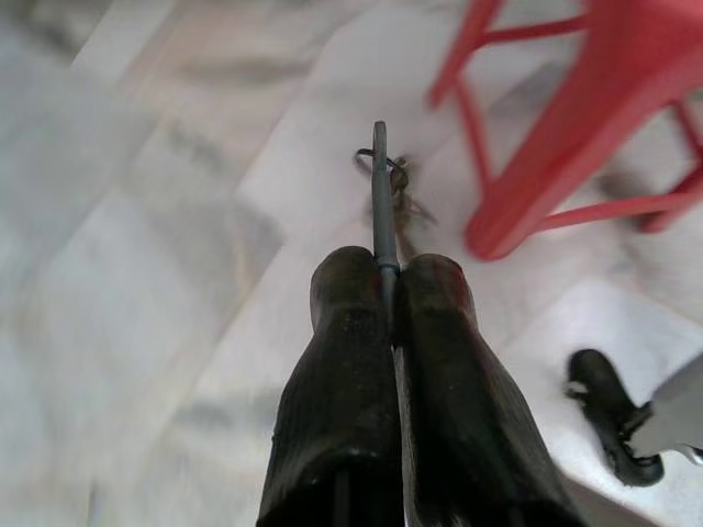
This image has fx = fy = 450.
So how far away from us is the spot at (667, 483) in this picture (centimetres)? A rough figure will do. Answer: 60 cm or so.
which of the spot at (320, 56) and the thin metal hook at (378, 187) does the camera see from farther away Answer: It's the spot at (320, 56).
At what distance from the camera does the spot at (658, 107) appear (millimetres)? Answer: It's about 366 mm away.
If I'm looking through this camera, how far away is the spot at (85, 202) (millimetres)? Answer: Depth: 789 mm.
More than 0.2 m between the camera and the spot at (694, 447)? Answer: yes
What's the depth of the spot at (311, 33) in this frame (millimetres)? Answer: Roughly 841 mm.
